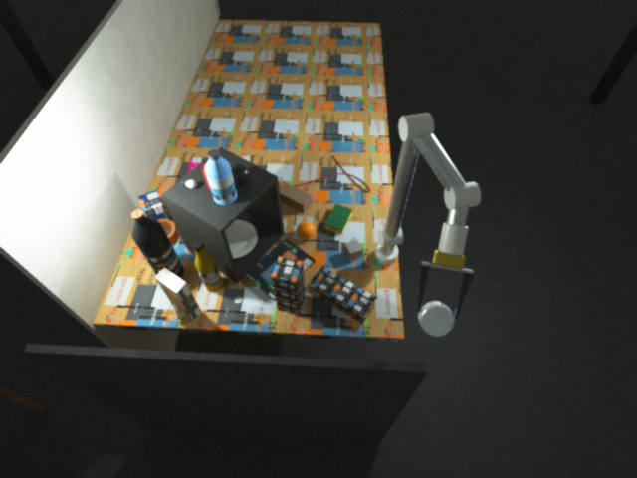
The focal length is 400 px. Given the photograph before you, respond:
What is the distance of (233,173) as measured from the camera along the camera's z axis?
3.761 feet

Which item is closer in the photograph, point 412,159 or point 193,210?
point 412,159

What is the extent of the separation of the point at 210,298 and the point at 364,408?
602mm

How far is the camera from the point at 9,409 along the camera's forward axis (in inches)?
69.57

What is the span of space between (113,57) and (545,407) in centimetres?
218.8

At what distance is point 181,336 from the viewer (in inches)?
77.41

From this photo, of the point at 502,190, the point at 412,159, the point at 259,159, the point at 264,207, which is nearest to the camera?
the point at 412,159

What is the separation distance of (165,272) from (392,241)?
0.69 meters

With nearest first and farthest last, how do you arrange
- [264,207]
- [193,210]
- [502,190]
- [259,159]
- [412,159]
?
[412,159], [193,210], [264,207], [259,159], [502,190]

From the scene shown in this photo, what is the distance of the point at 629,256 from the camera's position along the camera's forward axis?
7.329 ft

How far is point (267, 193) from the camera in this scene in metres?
1.30

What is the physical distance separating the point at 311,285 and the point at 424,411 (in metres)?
0.92

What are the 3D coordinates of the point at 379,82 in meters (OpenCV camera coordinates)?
(0.307, -0.786, 2.009)

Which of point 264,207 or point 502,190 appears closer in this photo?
point 264,207

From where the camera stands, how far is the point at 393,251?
1352 millimetres

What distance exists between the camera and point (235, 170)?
1146 millimetres

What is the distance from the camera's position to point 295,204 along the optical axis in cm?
149.6

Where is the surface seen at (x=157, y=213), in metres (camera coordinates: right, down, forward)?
(-0.565, -0.089, 1.407)

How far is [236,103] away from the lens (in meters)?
1.91

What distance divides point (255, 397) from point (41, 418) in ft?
3.88

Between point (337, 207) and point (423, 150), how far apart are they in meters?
0.58

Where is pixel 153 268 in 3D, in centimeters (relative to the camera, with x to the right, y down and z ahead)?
(-51.7, 9.2, 125.6)
